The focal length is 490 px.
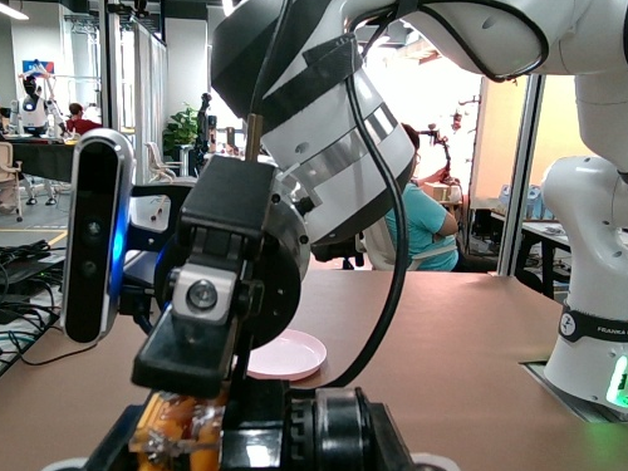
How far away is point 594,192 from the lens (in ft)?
2.61

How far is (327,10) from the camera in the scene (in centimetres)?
33.2

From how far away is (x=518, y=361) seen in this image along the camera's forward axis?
972mm

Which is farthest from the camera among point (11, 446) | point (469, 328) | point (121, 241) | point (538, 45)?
point (469, 328)

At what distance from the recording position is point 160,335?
0.13m

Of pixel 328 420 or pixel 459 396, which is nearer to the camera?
pixel 328 420

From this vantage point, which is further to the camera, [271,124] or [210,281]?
[271,124]

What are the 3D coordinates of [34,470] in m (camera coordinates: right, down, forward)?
(-0.348, 0.292, 0.579)

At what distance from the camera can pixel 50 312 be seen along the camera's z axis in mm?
1046

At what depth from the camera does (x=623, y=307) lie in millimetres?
795

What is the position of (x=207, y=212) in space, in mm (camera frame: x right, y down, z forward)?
(-31, -7, 142)

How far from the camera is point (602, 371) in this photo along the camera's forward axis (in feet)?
2.65

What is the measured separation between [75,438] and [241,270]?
0.65 metres

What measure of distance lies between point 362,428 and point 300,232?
0.16 meters

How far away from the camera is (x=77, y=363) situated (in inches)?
33.55

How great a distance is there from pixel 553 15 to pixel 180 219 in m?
0.39

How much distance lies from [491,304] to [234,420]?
1266mm

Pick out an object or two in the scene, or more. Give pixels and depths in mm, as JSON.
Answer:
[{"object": "orange switch", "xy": [178, 461], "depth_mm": 116}]
